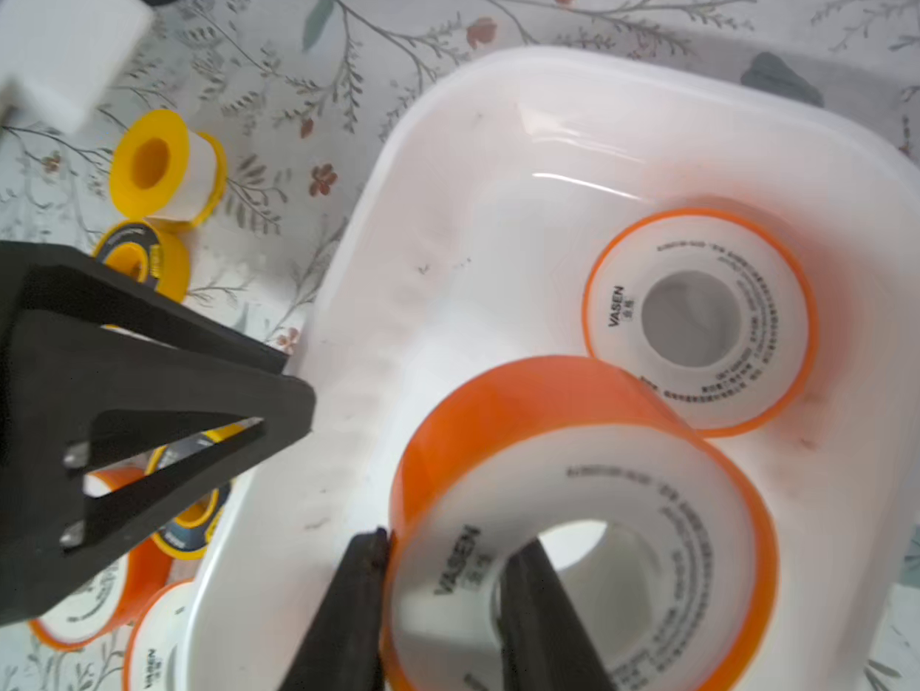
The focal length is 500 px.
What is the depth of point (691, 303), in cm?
17.5
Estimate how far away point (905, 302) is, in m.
0.13
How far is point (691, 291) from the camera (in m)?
0.17
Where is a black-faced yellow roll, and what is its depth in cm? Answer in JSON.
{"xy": [141, 247], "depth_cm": 26.6}
